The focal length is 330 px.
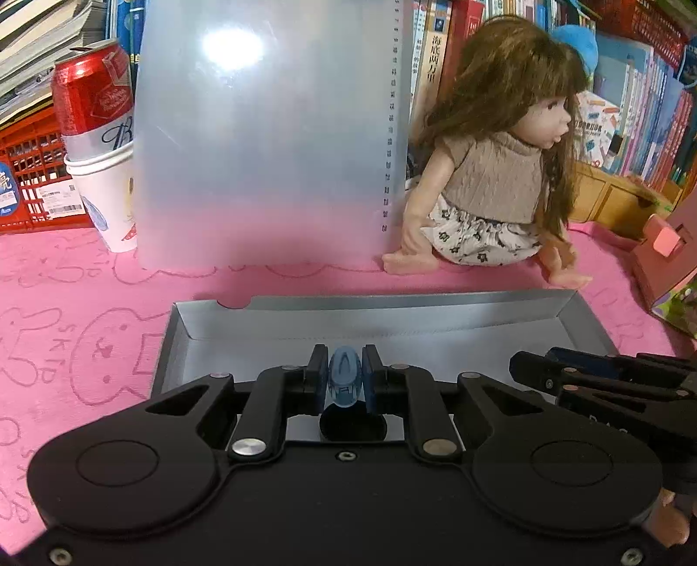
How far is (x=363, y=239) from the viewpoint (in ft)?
0.87

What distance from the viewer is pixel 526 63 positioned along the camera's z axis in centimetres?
16.6

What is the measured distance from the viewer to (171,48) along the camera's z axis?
17.8 cm

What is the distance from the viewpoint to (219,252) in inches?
9.57

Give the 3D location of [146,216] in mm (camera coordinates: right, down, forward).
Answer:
(-156, -45, 216)

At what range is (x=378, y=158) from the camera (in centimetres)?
25.1

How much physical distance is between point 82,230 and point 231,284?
7.91 inches

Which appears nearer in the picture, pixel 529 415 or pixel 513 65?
pixel 529 415

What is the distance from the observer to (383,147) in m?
0.25

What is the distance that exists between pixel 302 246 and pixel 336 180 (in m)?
0.06

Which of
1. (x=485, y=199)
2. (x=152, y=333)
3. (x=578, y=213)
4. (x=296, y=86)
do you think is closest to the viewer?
(x=152, y=333)

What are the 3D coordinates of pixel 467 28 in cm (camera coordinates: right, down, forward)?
(11.3, -23.0, 22.4)

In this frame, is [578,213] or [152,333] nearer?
[152,333]

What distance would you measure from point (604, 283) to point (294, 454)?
1.281 feet

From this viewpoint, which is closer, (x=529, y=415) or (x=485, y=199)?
(x=529, y=415)

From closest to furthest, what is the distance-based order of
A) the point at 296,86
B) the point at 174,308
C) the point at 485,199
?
the point at 174,308 → the point at 296,86 → the point at 485,199

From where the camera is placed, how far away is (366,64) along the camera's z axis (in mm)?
222

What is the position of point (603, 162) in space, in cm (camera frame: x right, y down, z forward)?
(35.3, -15.5, 32.5)

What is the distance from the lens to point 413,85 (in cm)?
26.7

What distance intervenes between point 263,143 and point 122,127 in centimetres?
11.4

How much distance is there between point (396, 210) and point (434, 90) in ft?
0.43

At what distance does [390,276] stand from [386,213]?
0.173 feet

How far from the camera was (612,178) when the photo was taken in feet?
1.09
